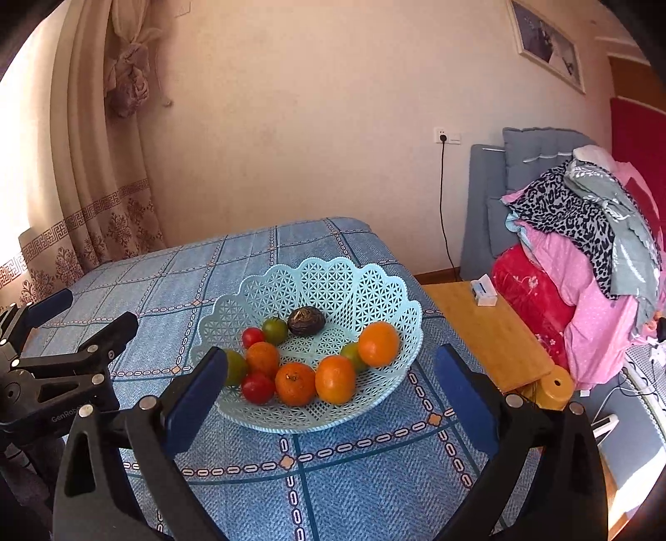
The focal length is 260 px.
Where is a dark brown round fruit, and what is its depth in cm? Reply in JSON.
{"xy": [306, 320], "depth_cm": 27.3}
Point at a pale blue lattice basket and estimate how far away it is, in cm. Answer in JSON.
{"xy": [354, 297], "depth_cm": 29.7}
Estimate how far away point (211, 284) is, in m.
0.398
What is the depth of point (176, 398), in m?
0.067
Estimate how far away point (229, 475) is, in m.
0.151
